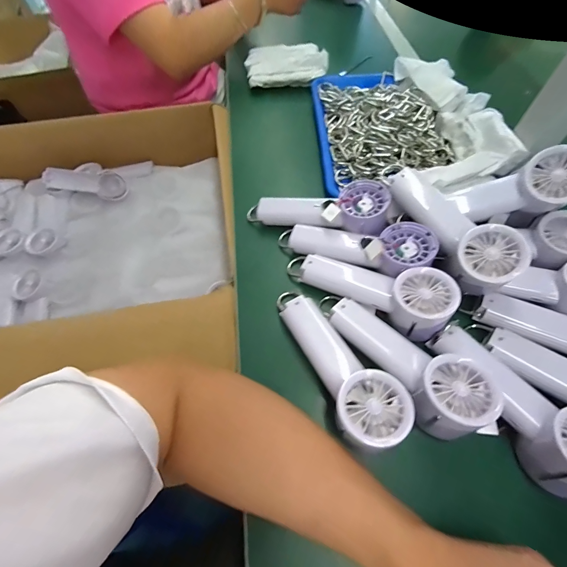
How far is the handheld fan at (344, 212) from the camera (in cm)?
40.4
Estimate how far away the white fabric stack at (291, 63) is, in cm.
61.7
